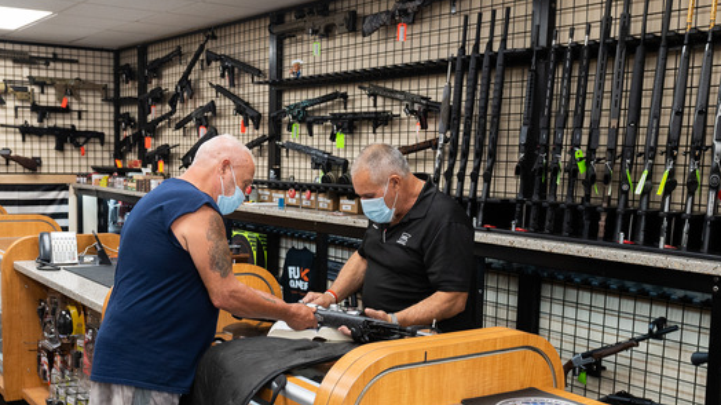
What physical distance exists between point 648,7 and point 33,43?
21.4 feet

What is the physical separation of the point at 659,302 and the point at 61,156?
21.8 feet

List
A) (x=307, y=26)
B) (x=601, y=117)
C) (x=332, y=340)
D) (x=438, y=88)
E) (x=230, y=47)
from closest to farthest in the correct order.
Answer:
(x=332, y=340)
(x=601, y=117)
(x=438, y=88)
(x=307, y=26)
(x=230, y=47)

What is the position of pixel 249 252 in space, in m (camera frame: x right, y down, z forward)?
(-0.67, 0.31, 4.40)

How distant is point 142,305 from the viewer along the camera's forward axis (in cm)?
205

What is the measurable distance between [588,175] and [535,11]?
1034mm

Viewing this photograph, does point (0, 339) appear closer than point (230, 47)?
Yes

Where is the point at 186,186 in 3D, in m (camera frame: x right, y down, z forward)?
(-0.50, -0.04, 2.08)

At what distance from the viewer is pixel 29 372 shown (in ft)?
13.3

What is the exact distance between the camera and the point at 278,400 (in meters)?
1.68

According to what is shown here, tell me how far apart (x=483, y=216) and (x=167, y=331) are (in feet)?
7.93

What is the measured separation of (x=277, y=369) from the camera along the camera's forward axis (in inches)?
66.7

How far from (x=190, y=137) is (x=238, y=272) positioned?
4.81 metres

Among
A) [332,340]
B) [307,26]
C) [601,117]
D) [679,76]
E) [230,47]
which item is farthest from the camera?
[230,47]

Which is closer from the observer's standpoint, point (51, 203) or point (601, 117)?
point (601, 117)

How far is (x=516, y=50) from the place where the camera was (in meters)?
4.05

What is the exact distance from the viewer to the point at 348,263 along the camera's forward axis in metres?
2.95

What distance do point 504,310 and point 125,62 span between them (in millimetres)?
5715

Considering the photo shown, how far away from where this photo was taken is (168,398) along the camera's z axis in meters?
2.04

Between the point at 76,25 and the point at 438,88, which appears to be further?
the point at 76,25

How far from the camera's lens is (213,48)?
6973 millimetres

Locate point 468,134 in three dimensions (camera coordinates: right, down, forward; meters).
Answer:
(0.61, -0.39, 4.15)

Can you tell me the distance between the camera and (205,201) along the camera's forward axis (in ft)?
6.74
